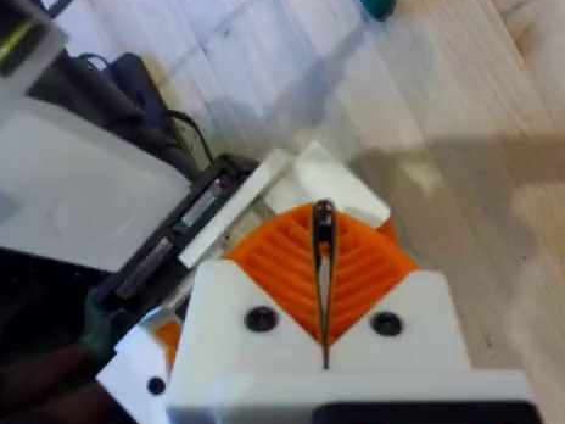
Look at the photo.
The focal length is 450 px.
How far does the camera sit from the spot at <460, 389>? 10.5 cm
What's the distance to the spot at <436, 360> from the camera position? 12.0 cm
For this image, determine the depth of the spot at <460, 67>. 34.1 cm
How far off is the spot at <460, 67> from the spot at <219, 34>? 21.3 cm
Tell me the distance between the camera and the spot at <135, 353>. 24.7 cm
